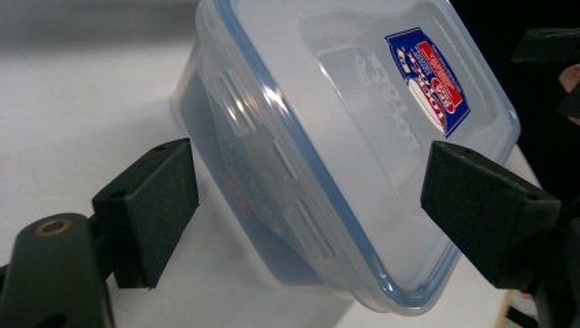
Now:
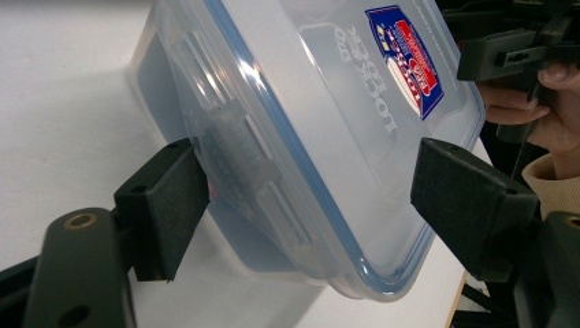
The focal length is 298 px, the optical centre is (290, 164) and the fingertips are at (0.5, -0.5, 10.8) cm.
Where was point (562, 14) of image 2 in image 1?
out of view
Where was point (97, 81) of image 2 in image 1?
[146, 110]
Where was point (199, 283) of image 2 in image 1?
[231, 294]
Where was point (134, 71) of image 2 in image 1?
[177, 101]
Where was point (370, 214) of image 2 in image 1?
[393, 231]
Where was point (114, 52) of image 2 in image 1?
[160, 85]
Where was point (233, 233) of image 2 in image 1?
[264, 247]
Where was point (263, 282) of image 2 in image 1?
[293, 294]
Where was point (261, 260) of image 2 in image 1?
[291, 273]
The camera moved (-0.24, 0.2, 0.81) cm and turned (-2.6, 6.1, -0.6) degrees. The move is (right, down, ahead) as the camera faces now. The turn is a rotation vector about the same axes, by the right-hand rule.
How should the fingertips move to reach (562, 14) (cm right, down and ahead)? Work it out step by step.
In image 1: out of view, so can't triangulate
Depth by eye ≈ 19.1 cm
Right of the camera ≈ 17.6 cm
Down from the camera ≈ -9.7 cm
From the fingertips = (right, down, depth) - fingertips = (17.6, -9.7, 19.1) - (0.5, -0.5, 10.8) = (17.1, -9.2, 8.3) cm
Between the fingers? no
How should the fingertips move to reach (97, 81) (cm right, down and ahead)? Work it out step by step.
In image 1: (146, 110)
Lens distortion: small
With the camera's turn undone = (146, 110) rotated by (2.6, -6.1, 0.6) degrees = (104, 90)
Parallax in y = 90 - 81 = 9 px, too small to triangulate
Depth by eye ≈ 11.5 cm
Right of the camera = (x - centre x) * depth / focal length = (97 - 290) * 11.5 / 298 = -7.4 cm
Down from the camera = (y - centre y) * depth / focal length = (81 - 164) * 11.5 / 298 = -3.2 cm
From the fingertips = (right, down, depth) - fingertips = (-7.4, -3.2, 11.5) - (0.5, -0.5, 10.8) = (-7.9, -2.7, 0.7) cm
Between the fingers? no
